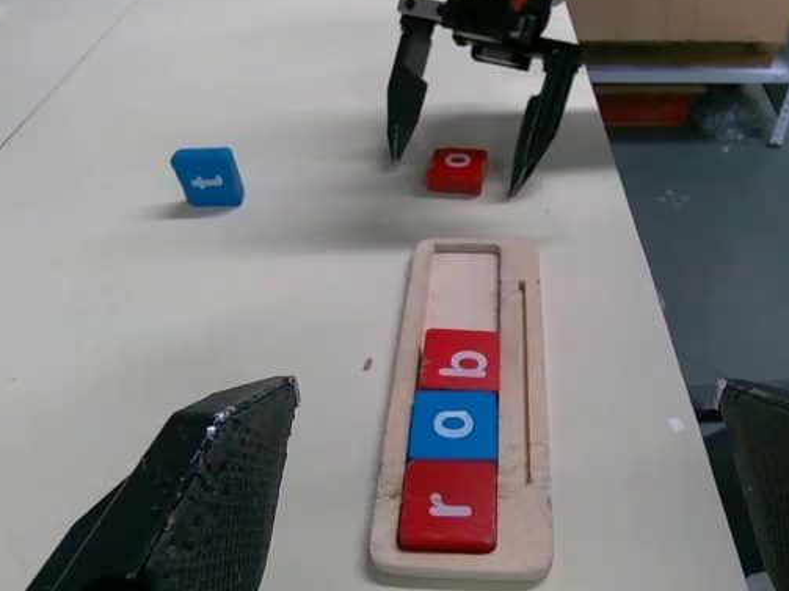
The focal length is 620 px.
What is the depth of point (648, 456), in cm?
22.9
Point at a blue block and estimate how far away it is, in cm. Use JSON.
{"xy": [454, 424], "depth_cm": 22.9}
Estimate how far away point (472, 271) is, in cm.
29.6
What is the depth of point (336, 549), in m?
0.207
